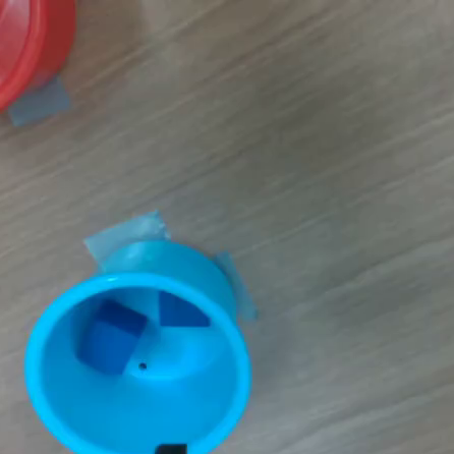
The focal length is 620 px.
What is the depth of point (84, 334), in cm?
32.1
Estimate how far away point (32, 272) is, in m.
0.34
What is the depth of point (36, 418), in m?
0.37
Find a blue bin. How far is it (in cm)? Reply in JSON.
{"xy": [187, 399], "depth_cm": 32.9}
